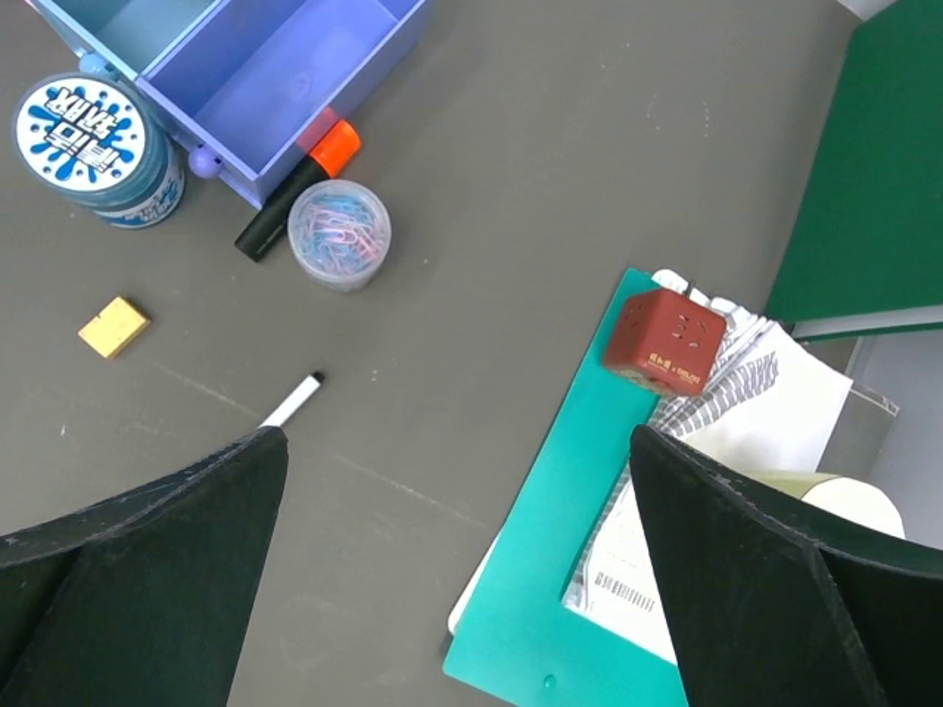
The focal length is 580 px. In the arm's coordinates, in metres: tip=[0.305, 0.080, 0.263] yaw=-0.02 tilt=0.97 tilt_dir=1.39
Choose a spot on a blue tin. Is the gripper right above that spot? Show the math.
Blue tin: at (86, 136)
Going straight down, the gripper lands at: (375, 416)
Offset right in the picture ≈ -0.157 m
Offset up in the picture ≈ 0.144 m
Picture right, in the arm's axes = (cos(yaw), sin(yaw)) = (cos(-0.02), sin(-0.02)) = (1.000, -0.020)
Picture up, in the arm's axes = (-sin(yaw), cos(yaw)) = (0.020, 1.000)
Move = offset right × picture right + offset up × picture up = -0.157 × (1.000, -0.020) + 0.144 × (0.020, 1.000) = (-0.154, 0.147) m
Goal = tip + move = (0.305, 0.080) + (-0.154, 0.147) = (0.151, 0.227) m
Distance to move = √((-0.154)² + 0.147²) = 0.213 m
Lined up (within 0.02 m)? 0.213 ≥ 0.02, so no
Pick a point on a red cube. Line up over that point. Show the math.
Red cube: at (666, 339)
Going straight down, the gripper lands at: (375, 416)
Offset right in the picture ≈ 0.181 m
Offset up in the picture ≈ 0.052 m
Picture right, in the arm's axes = (cos(yaw), sin(yaw)) = (cos(-0.02), sin(-0.02)) = (1.000, -0.020)
Picture up, in the arm's axes = (-sin(yaw), cos(yaw)) = (0.020, 1.000)
Move = offset right × picture right + offset up × picture up = 0.181 × (1.000, -0.020) + 0.052 × (0.020, 1.000) = (0.182, 0.048) m
Goal = tip + move = (0.305, 0.080) + (0.182, 0.048) = (0.487, 0.128) m
Distance to move = √(0.182² + 0.048²) = 0.188 m
Lined up before moving (within 0.02 m)? 0.188 ≥ 0.02, so no
